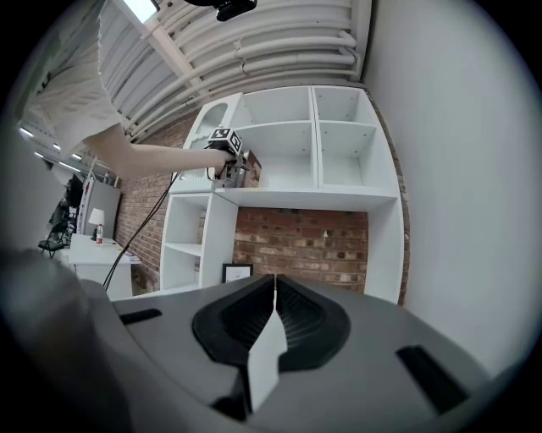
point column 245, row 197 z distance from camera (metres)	0.544
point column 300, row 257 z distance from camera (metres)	0.656
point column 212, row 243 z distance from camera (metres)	0.495
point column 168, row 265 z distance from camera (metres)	0.513
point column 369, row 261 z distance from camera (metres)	0.506
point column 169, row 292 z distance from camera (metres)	0.470
